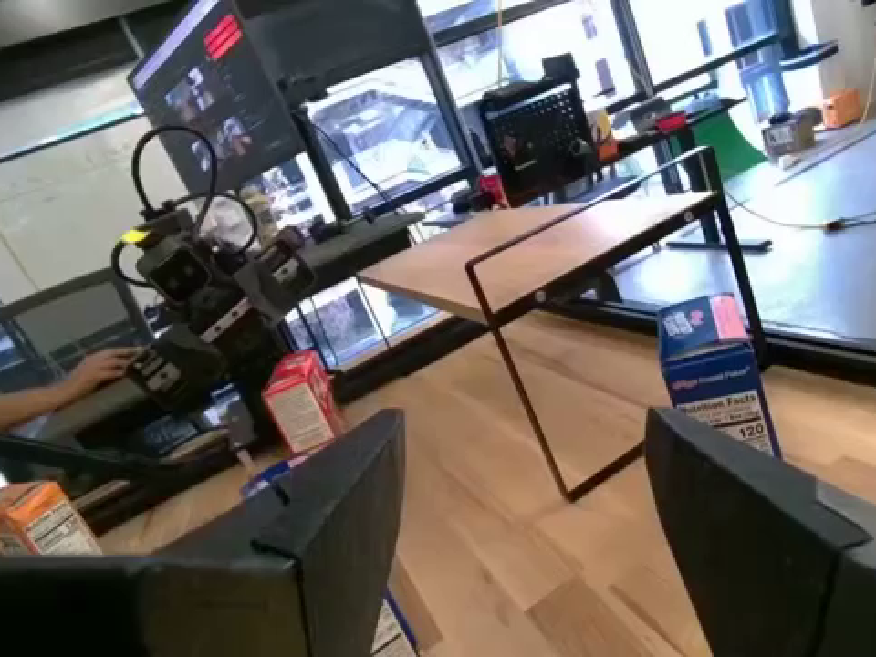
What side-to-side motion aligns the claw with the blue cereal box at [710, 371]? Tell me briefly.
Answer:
About 0.096 metres right, I think.
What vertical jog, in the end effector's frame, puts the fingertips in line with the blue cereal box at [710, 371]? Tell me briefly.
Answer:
You'd move 0.058 metres down.
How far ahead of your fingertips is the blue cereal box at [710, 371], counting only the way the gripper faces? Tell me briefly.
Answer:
0.152 metres along the approach axis.
